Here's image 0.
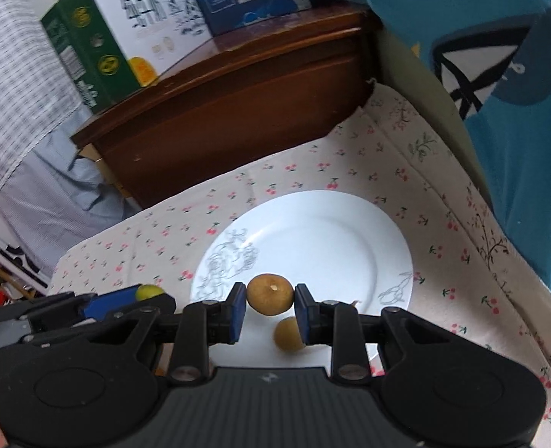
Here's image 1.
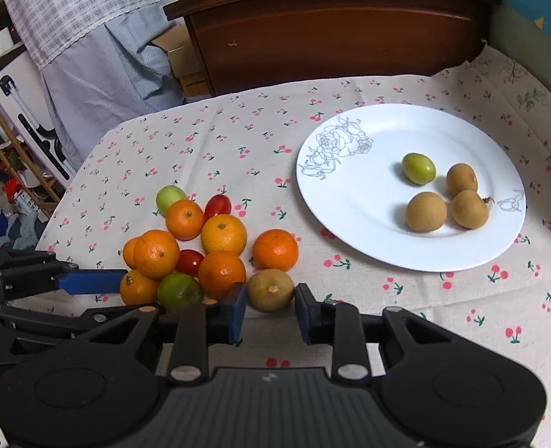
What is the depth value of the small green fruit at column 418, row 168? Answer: Approximately 200 millimetres.
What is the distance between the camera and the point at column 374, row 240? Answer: Roughly 180 millimetres.
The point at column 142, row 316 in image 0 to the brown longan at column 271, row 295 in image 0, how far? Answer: About 69 millimetres apart.
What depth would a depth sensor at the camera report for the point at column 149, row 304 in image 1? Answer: Depth: 180 millimetres.
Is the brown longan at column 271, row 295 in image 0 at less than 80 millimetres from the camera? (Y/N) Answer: N
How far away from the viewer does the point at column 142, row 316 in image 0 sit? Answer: Approximately 85 millimetres.
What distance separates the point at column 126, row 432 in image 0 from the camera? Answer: The point at column 126, row 432 in image 0 sits about 35 millimetres away.
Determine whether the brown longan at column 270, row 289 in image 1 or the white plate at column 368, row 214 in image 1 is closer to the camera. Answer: The brown longan is in front.
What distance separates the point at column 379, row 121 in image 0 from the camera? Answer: Its depth is about 303 millimetres.
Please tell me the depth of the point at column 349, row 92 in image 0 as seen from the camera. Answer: 345 millimetres from the camera.
